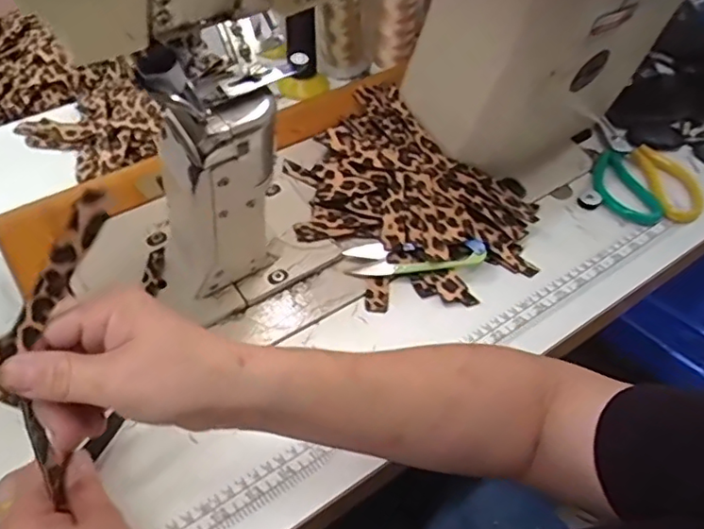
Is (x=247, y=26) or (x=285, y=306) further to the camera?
(x=285, y=306)

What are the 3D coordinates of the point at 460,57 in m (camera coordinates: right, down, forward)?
(0.106, -0.204, 0.587)

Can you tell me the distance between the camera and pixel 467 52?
57.6 cm

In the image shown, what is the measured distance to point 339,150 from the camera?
55.6 centimetres

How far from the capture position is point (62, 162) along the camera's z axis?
606 mm

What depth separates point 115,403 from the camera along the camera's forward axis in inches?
10.64

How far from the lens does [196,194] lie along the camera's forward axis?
38.7 cm

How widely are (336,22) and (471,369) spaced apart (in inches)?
18.44

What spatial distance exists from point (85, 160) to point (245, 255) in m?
0.243

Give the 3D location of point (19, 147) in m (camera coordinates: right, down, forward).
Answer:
(-0.345, -0.121, 0.618)

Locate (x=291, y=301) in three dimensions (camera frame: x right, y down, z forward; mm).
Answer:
(-52, 32, 505)

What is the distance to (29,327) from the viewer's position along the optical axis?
0.883ft

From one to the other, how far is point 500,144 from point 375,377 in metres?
0.429

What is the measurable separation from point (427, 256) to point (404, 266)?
22 millimetres

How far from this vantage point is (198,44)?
1.062ft

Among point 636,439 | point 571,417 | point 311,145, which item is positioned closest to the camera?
point 636,439

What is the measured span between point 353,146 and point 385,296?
0.144 metres

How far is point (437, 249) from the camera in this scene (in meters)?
0.508

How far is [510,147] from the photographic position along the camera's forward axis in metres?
0.679

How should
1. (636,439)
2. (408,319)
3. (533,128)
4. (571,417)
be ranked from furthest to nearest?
(533,128) → (408,319) → (571,417) → (636,439)

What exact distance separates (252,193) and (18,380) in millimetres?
197

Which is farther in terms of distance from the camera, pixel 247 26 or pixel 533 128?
pixel 533 128

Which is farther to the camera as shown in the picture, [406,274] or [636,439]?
[406,274]
